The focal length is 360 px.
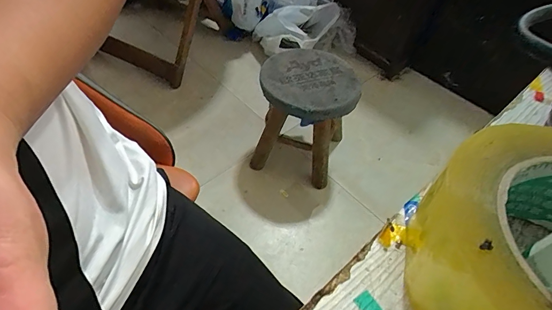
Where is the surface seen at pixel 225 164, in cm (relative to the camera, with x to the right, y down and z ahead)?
(-16.0, 3.0, 113.3)

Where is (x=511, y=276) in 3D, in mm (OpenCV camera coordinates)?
(81, 42, 124)

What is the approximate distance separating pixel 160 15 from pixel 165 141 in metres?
1.068

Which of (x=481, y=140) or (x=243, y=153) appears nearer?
(x=481, y=140)

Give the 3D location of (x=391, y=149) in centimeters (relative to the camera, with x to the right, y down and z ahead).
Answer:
(40.6, -2.0, 125.7)

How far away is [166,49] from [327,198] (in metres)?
0.902

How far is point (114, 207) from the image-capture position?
334 mm

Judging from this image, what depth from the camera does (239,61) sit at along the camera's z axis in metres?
1.437

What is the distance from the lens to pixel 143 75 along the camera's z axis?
1297mm

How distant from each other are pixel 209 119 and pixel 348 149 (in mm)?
496

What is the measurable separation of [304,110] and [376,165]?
1.535ft

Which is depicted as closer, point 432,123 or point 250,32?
point 432,123

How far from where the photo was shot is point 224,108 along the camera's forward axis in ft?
4.229

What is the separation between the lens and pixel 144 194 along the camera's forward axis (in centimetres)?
38.9

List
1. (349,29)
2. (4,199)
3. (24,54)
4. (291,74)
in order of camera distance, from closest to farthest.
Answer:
(4,199), (24,54), (291,74), (349,29)

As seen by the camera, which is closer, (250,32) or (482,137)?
(482,137)

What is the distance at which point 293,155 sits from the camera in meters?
1.103

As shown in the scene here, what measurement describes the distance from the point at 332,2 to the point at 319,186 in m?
0.786

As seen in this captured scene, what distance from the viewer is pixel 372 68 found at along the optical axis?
1.575m

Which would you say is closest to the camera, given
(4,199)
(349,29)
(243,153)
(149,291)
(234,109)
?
(4,199)

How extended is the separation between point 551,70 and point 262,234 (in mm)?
802

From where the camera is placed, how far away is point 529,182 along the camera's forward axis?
6.79 inches

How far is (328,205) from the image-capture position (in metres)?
1.076
